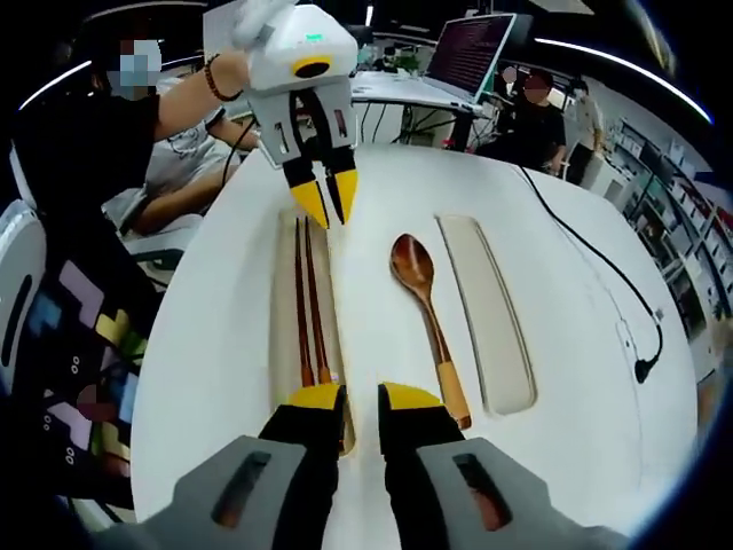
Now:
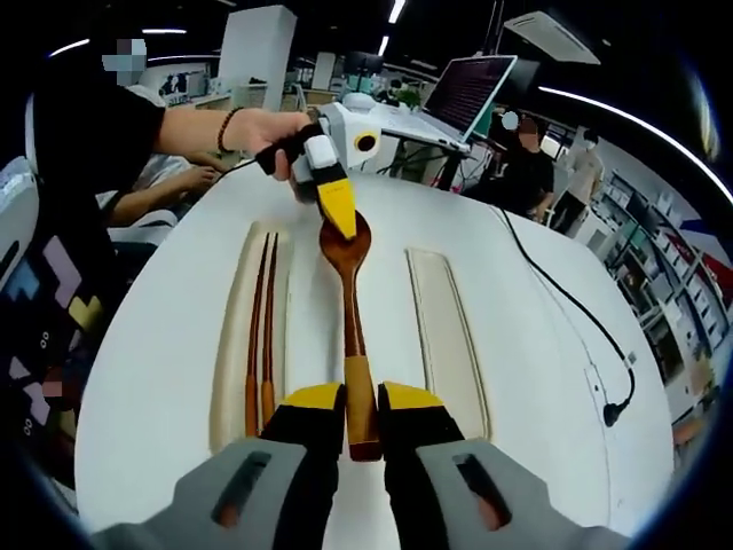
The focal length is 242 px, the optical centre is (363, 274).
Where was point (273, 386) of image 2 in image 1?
[329, 370]
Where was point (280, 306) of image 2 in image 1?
[323, 289]
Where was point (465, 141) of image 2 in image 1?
[477, 102]
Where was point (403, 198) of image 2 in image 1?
[423, 165]
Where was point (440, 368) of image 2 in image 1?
[485, 331]
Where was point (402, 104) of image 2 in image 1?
[400, 70]
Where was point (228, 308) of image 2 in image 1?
[271, 299]
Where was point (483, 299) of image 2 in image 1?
[516, 259]
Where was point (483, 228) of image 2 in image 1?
[505, 187]
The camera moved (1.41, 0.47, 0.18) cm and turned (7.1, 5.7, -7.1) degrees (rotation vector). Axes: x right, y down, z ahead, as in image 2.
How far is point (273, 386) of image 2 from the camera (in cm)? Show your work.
Match in image 1: (329, 370)
Lens distortion: too large to triangulate
Depth ≈ 14.7 cm
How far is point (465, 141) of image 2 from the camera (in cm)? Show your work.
Match in image 1: (477, 102)
Lens distortion: too large to triangulate
Depth ≈ 39.1 cm
